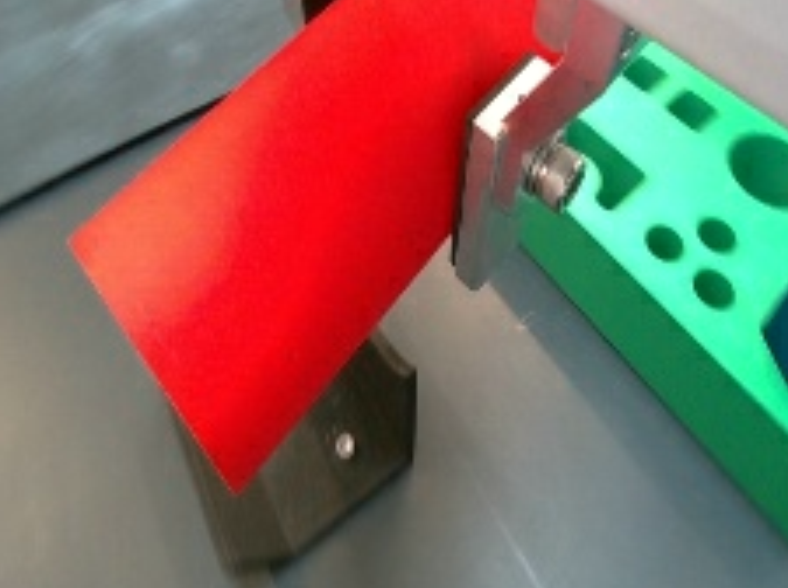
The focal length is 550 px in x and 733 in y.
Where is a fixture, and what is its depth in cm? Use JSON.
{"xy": [309, 460], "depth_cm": 30.4}
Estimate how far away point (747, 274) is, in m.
0.300
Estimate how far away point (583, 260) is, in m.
0.331
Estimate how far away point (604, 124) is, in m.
0.362
